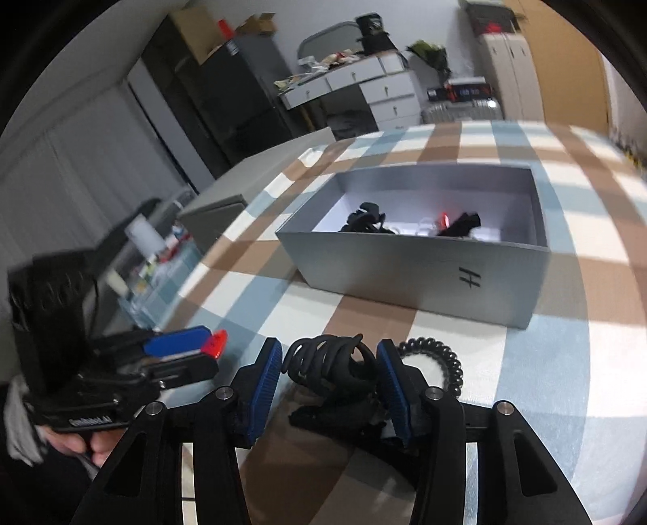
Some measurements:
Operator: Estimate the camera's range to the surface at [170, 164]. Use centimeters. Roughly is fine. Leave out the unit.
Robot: 251
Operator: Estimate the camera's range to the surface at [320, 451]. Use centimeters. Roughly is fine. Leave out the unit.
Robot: 12
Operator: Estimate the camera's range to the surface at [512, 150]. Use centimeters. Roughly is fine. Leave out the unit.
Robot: 26
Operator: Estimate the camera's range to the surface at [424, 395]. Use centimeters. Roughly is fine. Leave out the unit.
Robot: 7
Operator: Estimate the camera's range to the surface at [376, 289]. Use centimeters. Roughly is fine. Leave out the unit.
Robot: 17
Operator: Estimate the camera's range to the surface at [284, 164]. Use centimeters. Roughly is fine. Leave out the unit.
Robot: 48
